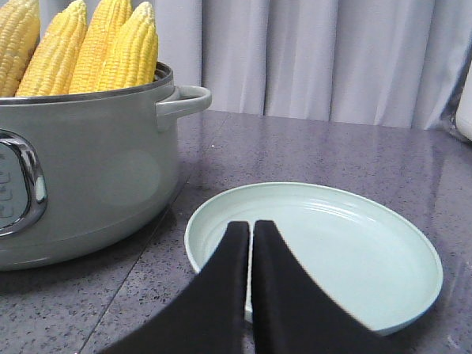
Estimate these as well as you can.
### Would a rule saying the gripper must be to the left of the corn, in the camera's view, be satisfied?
No

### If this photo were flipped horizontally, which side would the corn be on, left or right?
Right

